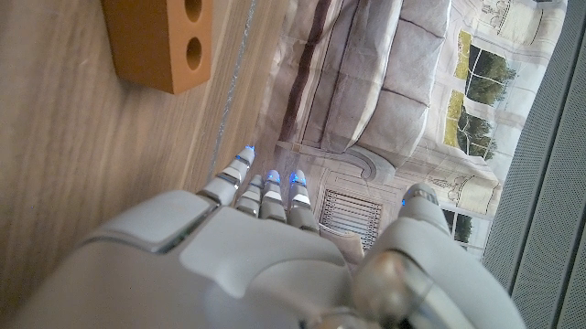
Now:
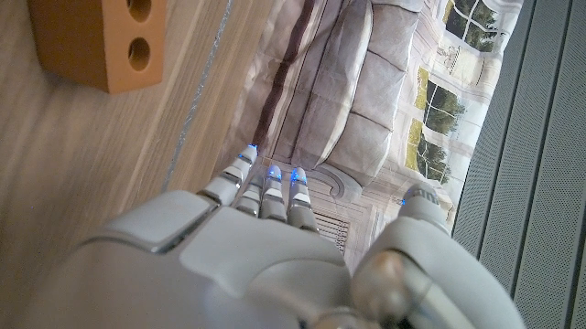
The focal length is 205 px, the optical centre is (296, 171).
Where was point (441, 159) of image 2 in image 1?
[485, 133]
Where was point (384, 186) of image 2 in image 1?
[419, 166]
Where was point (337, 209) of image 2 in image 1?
[369, 192]
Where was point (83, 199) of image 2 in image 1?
[151, 191]
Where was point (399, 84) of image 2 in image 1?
[437, 53]
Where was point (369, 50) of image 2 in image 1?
[401, 18]
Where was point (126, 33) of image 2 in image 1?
[185, 34]
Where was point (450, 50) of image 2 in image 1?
[499, 6]
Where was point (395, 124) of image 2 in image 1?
[432, 98]
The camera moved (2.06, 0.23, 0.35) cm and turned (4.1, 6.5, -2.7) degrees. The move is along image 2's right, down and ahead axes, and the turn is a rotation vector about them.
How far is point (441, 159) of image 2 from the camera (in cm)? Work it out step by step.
Match in image 1: (485, 133)
Lens distortion: small
Without the rotation = (485, 133) rotated by (-4.1, -6.5, 2.7) degrees = (446, 158)
Shift in x = 446 − 441 = 5 px, too small to triangulate
Depth by eye ≈ 72.4 cm
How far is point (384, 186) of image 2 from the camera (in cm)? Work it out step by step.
Match in image 1: (419, 166)
Lens distortion: small
Without the rotation = (419, 166) rotated by (-4.1, -6.5, 2.7) degrees = (389, 186)
Shift in x = 389 − 384 = 5 px, too small to triangulate
Depth by eye ≈ 64.0 cm
